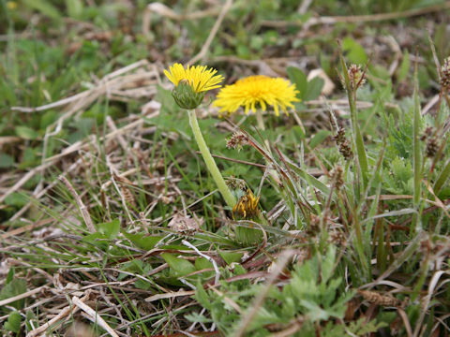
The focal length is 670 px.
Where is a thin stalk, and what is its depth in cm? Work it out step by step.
Pixel: (416, 149)
Endpoints: (414, 231), (416, 63)
Apparent size = √((416 - 414)² + (231 - 63)²) = 168 px
True size ≈ 7.1 cm
Distance from the camera = focal length × true size / apparent size = 670 × 7.1 / 168 = 28.3 cm
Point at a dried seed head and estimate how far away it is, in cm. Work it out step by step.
Pixel: (380, 299)
Endpoints: (358, 292), (400, 303)
Apparent size = √((400 - 358)² + (303 - 292)²) = 43 px
True size ≈ 1.8 cm
Distance from the camera = focal length × true size / apparent size = 670 × 1.8 / 43 = 28.0 cm
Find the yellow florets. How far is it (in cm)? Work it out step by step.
Pixel: (257, 95)
Endpoints: (214, 101), (298, 92)
Apparent size = √((298 - 214)² + (101 - 92)²) = 84 px
True size ≈ 4.6 cm
Distance from the camera = focal length × true size / apparent size = 670 × 4.6 / 84 = 36.7 cm
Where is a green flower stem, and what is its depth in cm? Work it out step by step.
Pixel: (355, 125)
Endpoints: (341, 54), (365, 188)
Apparent size = √((365 - 341)² + (188 - 54)²) = 136 px
True size ≈ 6.1 cm
Distance from the camera = focal length × true size / apparent size = 670 × 6.1 / 136 = 30.1 cm
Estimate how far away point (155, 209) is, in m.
0.39
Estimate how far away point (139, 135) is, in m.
0.45
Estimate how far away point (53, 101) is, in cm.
47.6
